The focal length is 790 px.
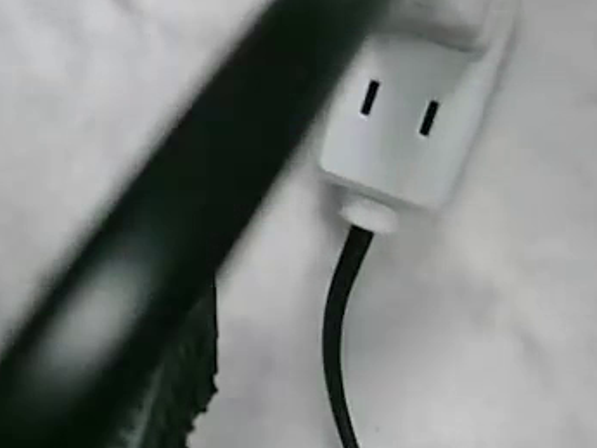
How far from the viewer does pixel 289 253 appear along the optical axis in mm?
168

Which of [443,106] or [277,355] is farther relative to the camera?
[277,355]

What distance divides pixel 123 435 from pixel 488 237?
3.54 inches

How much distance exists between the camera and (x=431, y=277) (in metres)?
0.164

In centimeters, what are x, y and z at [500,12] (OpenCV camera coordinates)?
(3.7, -3.8, 14.3)

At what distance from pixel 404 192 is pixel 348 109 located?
0.75 inches

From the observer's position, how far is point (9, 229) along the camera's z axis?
179 millimetres

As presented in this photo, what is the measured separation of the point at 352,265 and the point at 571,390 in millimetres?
49

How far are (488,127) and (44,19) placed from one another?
97 millimetres

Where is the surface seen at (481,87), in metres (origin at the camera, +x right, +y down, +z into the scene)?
(0.034, -0.025, 0.146)

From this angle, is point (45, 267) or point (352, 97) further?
point (45, 267)

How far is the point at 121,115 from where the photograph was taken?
168 millimetres

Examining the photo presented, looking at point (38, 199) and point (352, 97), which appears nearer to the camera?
point (352, 97)

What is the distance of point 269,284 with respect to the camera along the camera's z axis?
17.0cm

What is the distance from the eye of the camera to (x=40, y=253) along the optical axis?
0.585ft

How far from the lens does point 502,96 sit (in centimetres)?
15.3

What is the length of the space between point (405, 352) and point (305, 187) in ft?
0.130

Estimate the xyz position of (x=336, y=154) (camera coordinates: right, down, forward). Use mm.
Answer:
(7, -13, 153)

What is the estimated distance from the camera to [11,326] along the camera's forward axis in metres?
0.184

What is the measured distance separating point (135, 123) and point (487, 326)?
0.084 metres

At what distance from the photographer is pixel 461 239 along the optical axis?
6.34 inches
